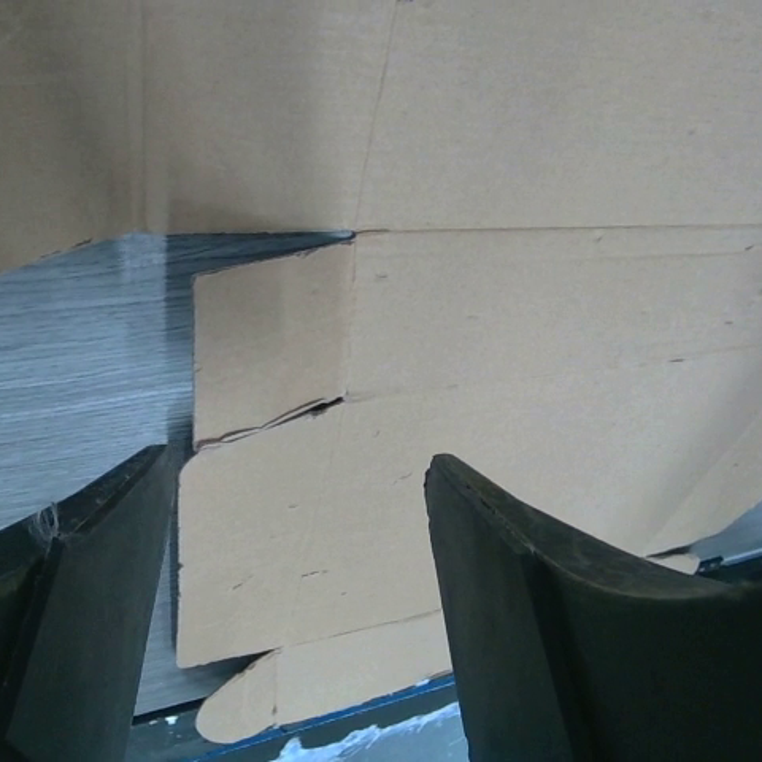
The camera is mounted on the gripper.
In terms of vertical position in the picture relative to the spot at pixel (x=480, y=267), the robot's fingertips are further down.
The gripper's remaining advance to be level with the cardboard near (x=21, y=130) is 2.0 inches.
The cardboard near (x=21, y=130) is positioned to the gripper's left.
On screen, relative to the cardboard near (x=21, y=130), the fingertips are lower.
